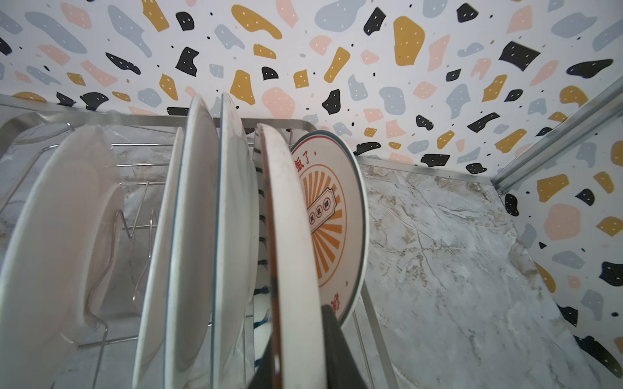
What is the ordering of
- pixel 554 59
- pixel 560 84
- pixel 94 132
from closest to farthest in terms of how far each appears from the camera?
pixel 94 132 → pixel 554 59 → pixel 560 84

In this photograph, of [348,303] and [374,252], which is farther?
[374,252]

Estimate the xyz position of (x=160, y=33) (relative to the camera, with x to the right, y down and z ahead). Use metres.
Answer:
(-0.204, -0.208, 0.303)

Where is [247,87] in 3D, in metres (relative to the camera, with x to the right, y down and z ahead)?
(-0.098, -0.163, 0.359)

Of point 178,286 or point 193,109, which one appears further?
point 193,109

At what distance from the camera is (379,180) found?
0.404m

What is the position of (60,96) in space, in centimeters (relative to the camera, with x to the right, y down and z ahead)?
(-42.7, -15.8, 37.8)

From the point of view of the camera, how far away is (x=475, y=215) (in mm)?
398

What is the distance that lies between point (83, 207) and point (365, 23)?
0.342 meters

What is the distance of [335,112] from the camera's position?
387 mm

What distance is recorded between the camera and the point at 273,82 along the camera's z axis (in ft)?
1.153

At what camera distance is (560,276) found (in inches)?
15.01

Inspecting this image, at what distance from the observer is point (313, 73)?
0.338m

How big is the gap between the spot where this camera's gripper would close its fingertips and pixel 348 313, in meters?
0.058

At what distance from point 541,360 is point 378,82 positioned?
16.41 inches

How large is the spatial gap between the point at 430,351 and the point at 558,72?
0.415m

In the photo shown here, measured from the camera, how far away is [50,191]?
0.113 metres

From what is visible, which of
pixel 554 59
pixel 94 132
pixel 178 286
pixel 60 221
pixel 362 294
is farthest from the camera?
pixel 554 59

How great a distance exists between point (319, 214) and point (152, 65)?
1.143 feet

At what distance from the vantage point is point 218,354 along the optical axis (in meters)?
0.101

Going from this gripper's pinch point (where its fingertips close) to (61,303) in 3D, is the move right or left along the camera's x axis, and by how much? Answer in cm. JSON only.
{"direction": "left", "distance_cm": 13.4}

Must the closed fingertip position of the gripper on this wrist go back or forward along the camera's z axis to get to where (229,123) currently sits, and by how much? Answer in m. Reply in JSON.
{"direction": "forward", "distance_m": 0.021}

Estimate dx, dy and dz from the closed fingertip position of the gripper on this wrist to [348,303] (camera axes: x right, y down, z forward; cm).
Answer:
(2.9, 1.8, 5.0)

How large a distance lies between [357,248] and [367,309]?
17.4cm

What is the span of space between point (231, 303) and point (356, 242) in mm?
83

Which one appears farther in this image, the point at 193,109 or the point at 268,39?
the point at 268,39

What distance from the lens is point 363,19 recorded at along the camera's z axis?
0.284 m
